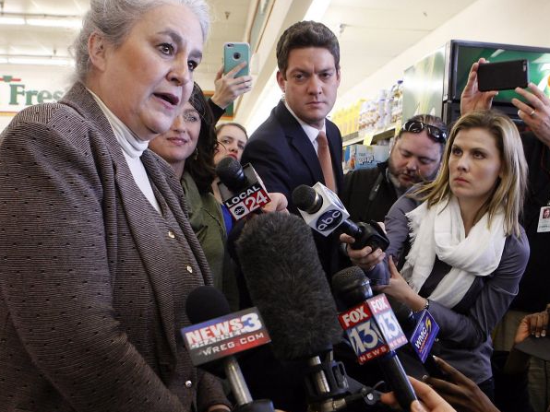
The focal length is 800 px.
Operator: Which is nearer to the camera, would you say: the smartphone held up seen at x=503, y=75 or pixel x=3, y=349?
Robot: pixel x=3, y=349
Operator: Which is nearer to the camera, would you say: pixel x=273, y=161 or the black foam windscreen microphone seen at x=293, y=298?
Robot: black foam windscreen microphone seen at x=293, y=298
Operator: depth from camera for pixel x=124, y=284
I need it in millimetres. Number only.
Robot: 1180
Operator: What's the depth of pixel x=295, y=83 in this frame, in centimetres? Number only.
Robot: 195.0
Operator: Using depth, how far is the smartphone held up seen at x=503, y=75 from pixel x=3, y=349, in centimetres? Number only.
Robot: 159.3
